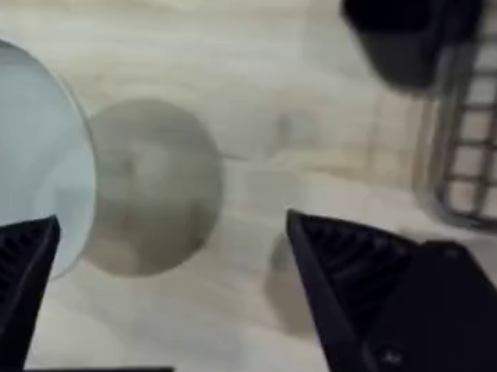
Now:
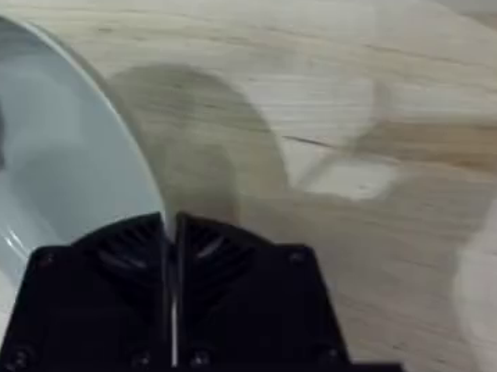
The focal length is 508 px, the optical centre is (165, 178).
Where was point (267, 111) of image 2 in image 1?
[206, 136]
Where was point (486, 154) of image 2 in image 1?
[351, 168]
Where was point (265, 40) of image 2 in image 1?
[208, 86]
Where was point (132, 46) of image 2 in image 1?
[117, 88]
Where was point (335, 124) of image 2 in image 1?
[251, 145]
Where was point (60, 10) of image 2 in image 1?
[69, 62]
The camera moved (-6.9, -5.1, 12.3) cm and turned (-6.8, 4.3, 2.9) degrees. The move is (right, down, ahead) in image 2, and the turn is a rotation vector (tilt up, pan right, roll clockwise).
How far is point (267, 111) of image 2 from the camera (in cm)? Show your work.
Same point in image 1: (206, 136)
Lens distortion: small
Without the rotation = (206, 136) rotated by (6.8, -4.3, -2.9) degrees = (164, 74)
Shift in x = 164 - 267 = -103 px
Pixels from centre = 164 - 165 = -1 px
Depth = (focal length * move right - pixels from centre * move ahead) / shift = (508 * (-6.9) - (-1) * 12.3) / (-103) = (-3505.2 - (-12.3)) / (-103) = -3492.9 / (-103) = 33.9 cm
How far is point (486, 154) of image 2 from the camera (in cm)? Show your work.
Same point in image 1: (351, 168)
Lens distortion: small
Without the rotation = (351, 168) rotated by (6.8, -4.3, -2.9) degrees = (308, 100)
Shift in x = 308 - 486 = -178 px
Pixels from centre = 308 - 165 = 143 px
Depth = (focal length * move right - pixels from centre * move ahead) / shift = (508 * (-6.9) - 143 * 12.3) / (-178) = (-3505.2 - 1758.9) / (-178) = -5264.1 / (-178) = 29.6 cm
